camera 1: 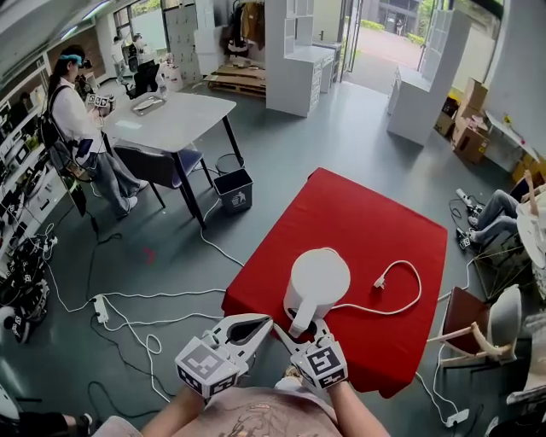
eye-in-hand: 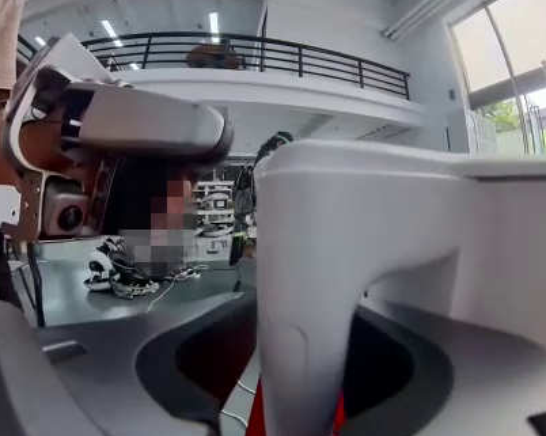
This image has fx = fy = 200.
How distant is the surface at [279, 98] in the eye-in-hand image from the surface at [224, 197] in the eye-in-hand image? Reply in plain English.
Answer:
About 160 cm.
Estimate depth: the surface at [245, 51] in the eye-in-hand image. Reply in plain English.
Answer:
Approximately 274 cm.
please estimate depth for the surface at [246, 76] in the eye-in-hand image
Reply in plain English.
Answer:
I'd say 244 cm.
